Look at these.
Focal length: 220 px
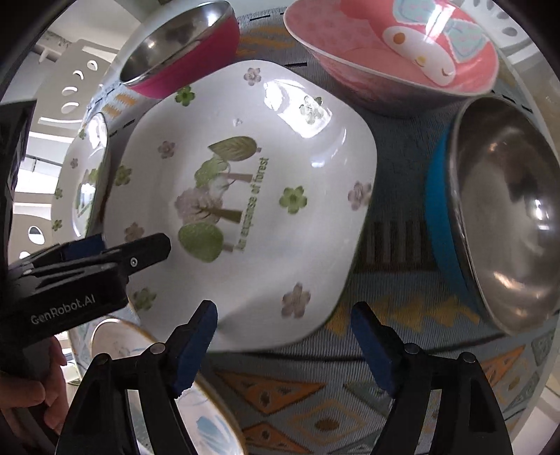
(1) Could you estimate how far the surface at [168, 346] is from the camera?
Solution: 7.2cm
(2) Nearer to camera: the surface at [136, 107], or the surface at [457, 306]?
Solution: The surface at [457, 306]
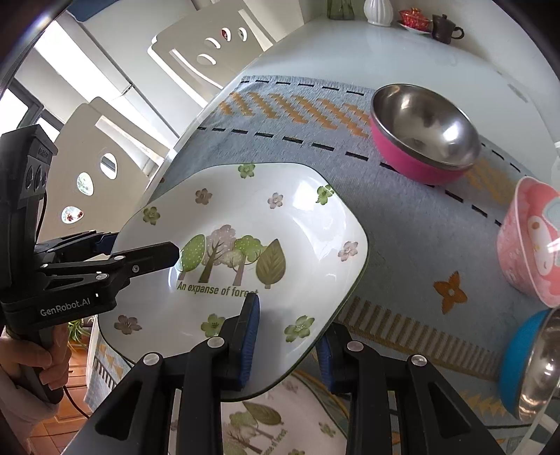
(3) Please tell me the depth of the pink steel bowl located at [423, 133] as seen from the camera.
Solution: 17.1cm
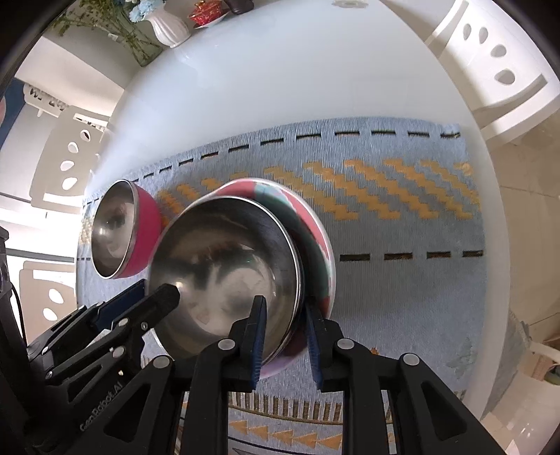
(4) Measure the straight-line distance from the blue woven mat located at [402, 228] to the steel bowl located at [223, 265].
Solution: 15.0cm
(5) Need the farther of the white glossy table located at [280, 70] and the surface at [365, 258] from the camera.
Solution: The white glossy table located at [280, 70]
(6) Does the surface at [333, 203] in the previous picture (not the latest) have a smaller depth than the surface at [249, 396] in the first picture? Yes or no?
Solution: Yes
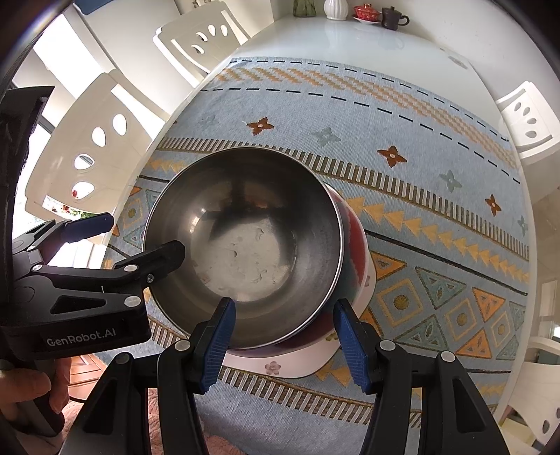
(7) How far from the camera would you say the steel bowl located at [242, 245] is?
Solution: 16.0cm
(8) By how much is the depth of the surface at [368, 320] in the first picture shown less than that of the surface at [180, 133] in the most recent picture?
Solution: 21.7cm
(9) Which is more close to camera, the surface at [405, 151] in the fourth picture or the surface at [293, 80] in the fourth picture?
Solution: The surface at [405, 151] in the fourth picture
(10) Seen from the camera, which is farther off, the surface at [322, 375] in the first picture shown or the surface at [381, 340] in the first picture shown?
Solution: The surface at [322, 375] in the first picture shown
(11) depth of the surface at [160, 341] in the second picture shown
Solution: 11.5cm
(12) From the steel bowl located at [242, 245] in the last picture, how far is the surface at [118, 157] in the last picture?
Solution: 43.7cm
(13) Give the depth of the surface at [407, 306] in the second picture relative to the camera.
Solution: 14.1cm
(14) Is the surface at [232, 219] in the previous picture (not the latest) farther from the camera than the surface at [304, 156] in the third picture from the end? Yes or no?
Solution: No
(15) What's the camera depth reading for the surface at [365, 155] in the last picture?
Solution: 25.4cm
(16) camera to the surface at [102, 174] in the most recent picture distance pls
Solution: 32.9cm
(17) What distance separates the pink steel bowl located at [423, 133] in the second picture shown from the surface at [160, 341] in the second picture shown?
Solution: 30.1cm
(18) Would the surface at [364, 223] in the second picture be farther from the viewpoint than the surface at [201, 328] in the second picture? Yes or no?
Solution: Yes
